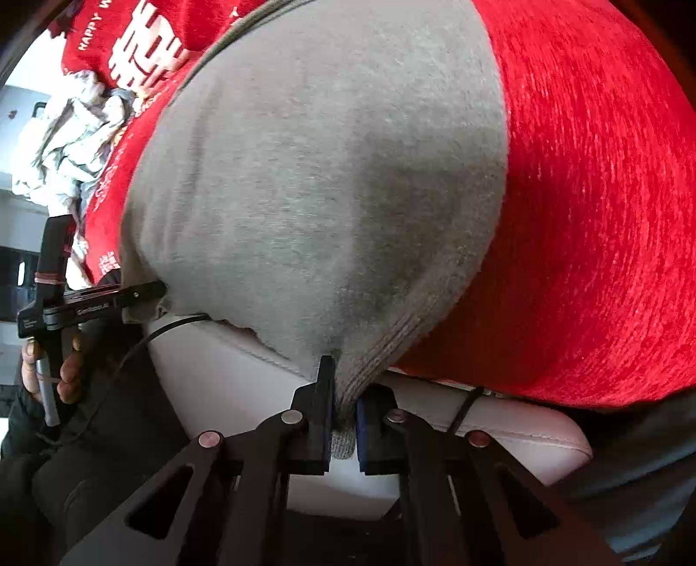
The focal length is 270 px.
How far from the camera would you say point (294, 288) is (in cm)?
12.7

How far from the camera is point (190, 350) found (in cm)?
18.9

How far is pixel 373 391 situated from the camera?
9.4 centimetres

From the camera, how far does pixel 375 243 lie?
105 millimetres

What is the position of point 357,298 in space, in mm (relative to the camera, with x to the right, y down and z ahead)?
(7, 1, 109)

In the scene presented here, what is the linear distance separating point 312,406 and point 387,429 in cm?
2.5

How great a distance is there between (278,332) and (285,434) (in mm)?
77

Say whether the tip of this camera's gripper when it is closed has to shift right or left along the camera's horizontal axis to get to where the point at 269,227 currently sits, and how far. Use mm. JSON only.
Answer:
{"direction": "left", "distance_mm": 38}

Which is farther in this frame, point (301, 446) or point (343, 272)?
point (343, 272)

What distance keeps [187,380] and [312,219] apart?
16.9cm

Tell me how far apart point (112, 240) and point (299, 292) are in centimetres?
42.8

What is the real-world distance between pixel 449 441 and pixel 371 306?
60 mm

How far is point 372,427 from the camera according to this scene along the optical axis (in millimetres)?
77

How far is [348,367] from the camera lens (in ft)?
0.323

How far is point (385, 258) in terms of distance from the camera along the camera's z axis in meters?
0.104

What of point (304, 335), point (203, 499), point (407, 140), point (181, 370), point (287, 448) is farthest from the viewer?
point (181, 370)

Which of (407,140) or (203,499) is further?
(407,140)

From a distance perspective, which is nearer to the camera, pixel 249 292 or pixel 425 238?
pixel 425 238

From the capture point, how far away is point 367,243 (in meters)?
0.106

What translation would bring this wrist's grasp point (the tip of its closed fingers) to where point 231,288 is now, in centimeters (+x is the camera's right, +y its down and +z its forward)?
(-6.8, -4.1, 2.7)

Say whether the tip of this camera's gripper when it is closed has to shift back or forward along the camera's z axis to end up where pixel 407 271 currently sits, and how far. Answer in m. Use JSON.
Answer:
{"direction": "back", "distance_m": 0.028}

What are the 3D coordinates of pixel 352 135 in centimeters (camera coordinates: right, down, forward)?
(0.5, -7.3, 10.6)

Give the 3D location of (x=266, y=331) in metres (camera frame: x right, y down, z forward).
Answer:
(-0.042, 0.019, 0.149)

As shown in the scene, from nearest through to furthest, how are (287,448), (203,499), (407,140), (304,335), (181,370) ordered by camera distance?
(203,499), (287,448), (407,140), (304,335), (181,370)

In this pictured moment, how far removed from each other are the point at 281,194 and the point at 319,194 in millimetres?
22

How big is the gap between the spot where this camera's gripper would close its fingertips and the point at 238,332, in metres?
0.082

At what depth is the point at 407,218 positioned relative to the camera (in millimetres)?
100
